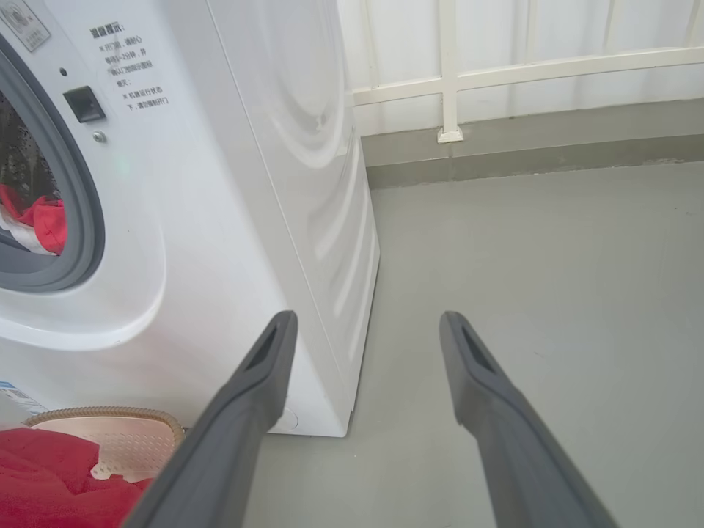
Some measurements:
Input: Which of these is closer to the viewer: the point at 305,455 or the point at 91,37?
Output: the point at 91,37
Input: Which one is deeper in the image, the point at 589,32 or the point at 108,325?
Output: the point at 589,32
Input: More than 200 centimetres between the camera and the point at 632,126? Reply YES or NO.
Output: NO
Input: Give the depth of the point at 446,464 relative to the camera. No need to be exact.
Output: 43 centimetres
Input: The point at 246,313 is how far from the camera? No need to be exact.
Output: 32 centimetres
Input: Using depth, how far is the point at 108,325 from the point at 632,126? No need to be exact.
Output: 112 centimetres
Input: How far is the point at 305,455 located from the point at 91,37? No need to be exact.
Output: 48 centimetres
